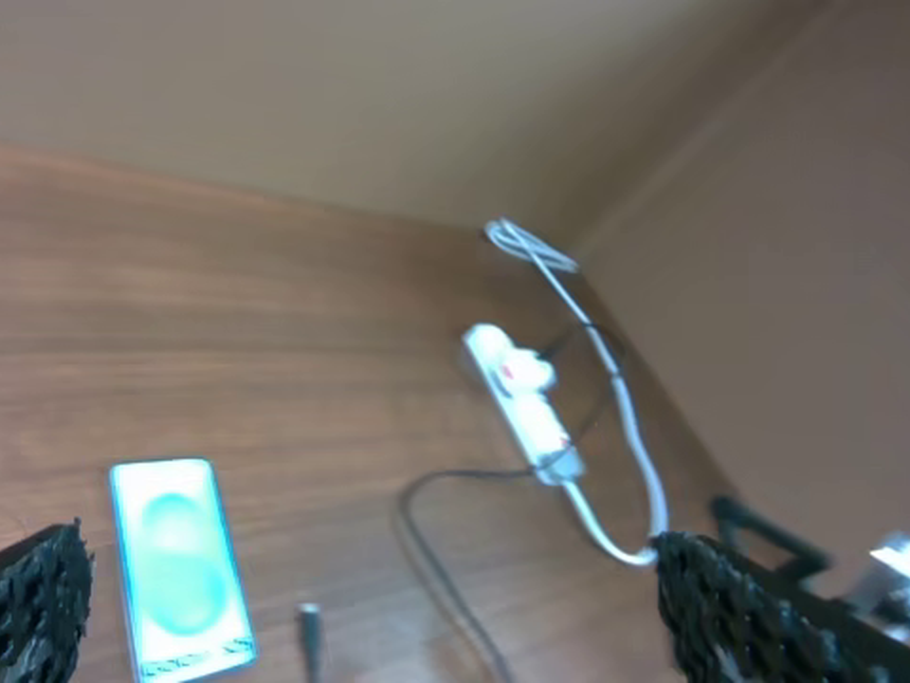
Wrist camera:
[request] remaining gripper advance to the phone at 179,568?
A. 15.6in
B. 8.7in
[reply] B. 8.7in
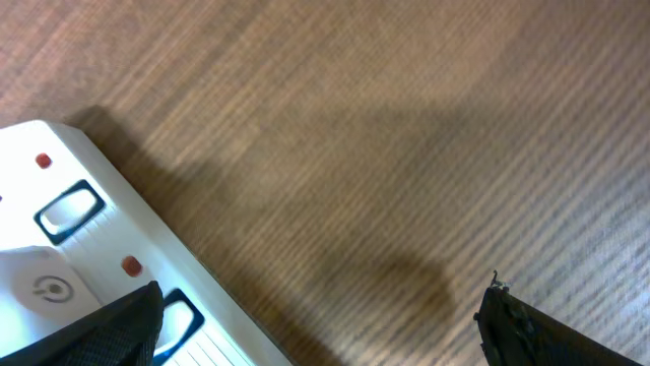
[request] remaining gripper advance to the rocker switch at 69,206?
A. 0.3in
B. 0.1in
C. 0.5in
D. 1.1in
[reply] D. 1.1in
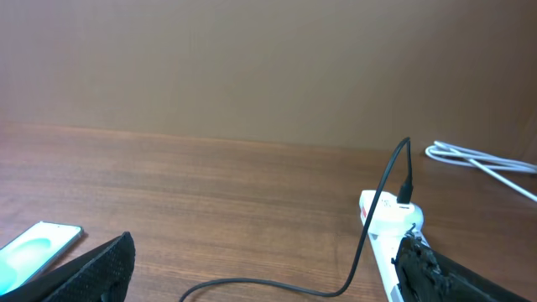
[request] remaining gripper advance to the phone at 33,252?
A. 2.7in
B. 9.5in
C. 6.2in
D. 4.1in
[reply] C. 6.2in
